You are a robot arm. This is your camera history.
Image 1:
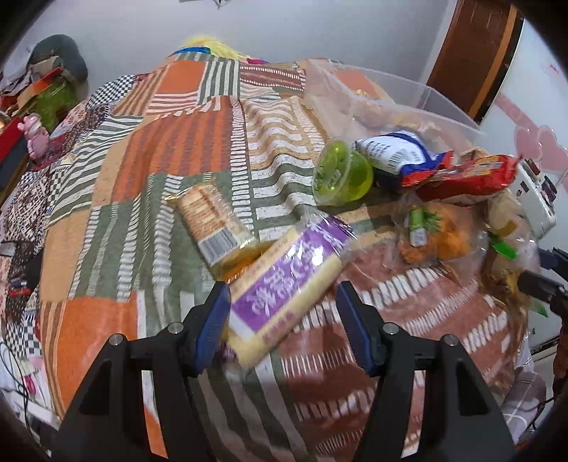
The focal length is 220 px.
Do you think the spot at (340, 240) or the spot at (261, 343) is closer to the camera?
The spot at (261, 343)
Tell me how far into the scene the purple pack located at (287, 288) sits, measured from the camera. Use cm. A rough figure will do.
12 cm
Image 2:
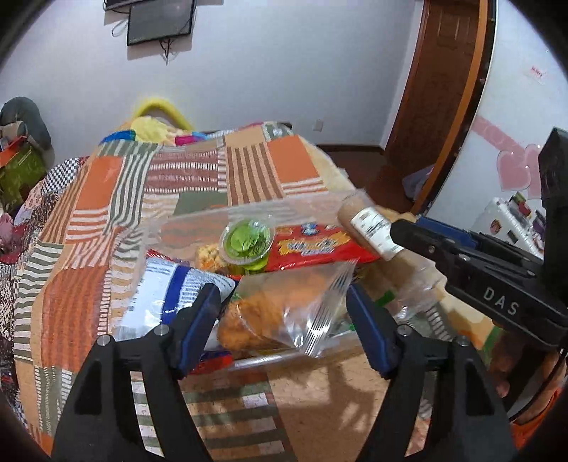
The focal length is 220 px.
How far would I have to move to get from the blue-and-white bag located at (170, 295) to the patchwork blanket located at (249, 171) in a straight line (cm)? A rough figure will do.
45 cm
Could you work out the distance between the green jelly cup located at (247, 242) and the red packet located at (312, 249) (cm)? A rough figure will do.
6 cm
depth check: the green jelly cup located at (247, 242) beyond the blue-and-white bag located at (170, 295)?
Yes
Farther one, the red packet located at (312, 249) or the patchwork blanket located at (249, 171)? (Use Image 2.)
The patchwork blanket
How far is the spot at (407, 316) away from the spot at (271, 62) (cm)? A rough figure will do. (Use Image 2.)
155 cm
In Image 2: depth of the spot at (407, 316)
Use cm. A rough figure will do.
14 cm
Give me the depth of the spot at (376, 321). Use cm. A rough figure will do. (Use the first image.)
8 cm
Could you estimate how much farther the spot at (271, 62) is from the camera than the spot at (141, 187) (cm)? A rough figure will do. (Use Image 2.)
73 cm
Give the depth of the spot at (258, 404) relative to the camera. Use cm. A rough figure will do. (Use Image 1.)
10 cm
